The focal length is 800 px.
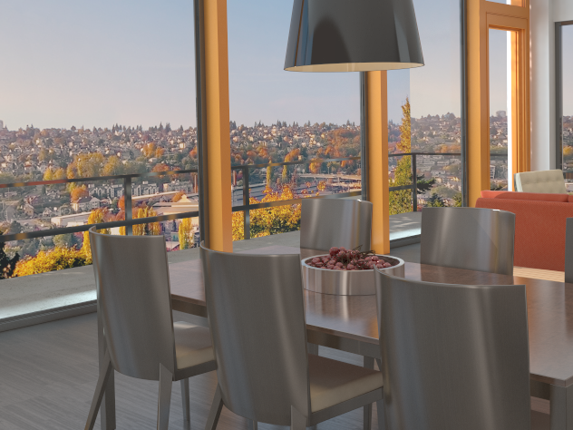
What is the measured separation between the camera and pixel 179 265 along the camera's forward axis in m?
3.87

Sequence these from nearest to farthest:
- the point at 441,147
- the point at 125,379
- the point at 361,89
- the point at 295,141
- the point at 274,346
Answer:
1. the point at 274,346
2. the point at 125,379
3. the point at 295,141
4. the point at 361,89
5. the point at 441,147

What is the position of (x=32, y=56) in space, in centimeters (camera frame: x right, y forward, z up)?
(-178, 550, 111)

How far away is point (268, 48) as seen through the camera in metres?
7.21

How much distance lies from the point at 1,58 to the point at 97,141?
3.15ft

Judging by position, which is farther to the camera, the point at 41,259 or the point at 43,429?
the point at 41,259

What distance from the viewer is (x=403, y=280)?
7.11 feet

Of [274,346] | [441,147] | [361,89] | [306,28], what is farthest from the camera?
[441,147]

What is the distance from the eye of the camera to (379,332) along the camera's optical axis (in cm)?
238

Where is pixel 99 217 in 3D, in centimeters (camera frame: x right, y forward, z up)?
(-141, 601, -2)

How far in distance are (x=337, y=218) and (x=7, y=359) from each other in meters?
2.18

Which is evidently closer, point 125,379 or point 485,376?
point 485,376

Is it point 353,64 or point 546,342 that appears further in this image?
point 353,64

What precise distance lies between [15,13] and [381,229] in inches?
172

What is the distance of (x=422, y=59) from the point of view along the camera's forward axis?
10.3 feet

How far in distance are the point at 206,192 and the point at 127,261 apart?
144 inches

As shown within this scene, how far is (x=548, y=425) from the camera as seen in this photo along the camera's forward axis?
2.46 meters

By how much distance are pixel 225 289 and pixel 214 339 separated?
245mm

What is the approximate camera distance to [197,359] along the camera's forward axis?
326cm

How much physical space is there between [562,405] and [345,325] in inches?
30.4

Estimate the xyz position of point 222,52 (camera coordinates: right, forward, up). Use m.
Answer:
(-0.53, 6.54, 1.34)

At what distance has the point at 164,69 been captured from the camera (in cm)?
636

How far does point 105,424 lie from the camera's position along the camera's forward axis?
365 cm
